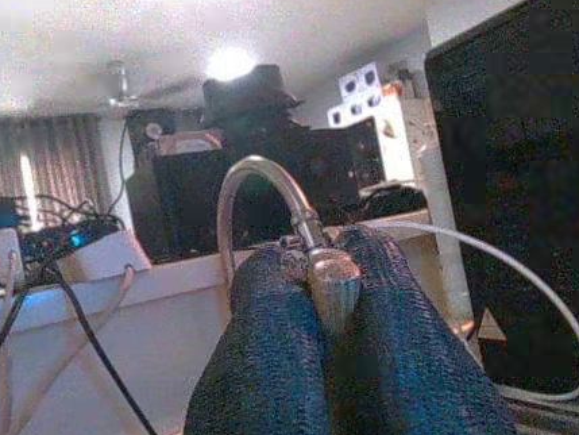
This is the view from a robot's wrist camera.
- measured depth of the spot at pixel 317,320 (inches): 3
- depth of the spot at pixel 335,135 (inches): 33
- viewer distance to the spot at pixel 11,333 (inches): 20
